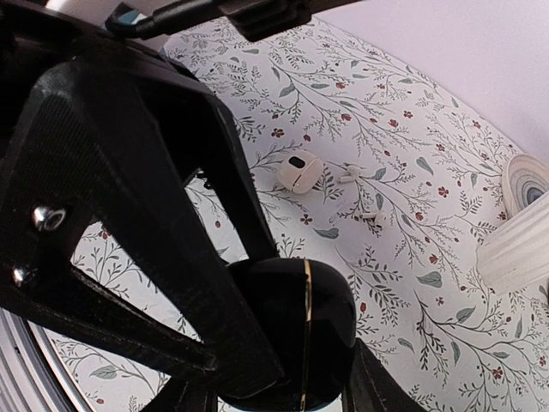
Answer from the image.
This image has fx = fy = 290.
The real-world distance between point <470, 310> and point <377, 116> is approximately 29 cm.
Comparing point <346, 336> and point <377, 116>, the smaller distance from the camera belongs to point <346, 336>.
The distance between the lens and point <470, 310> is 27 cm.
Given point <201, 386> and point <448, 288>, the farther one from the lens is point <448, 288>.
The direct distance between point <319, 142> and point <201, 386> works out to 34 cm.
Looking through the camera, point <193, 19> is about 6 cm away.
Point <319, 142> is at a depth of 37 cm.
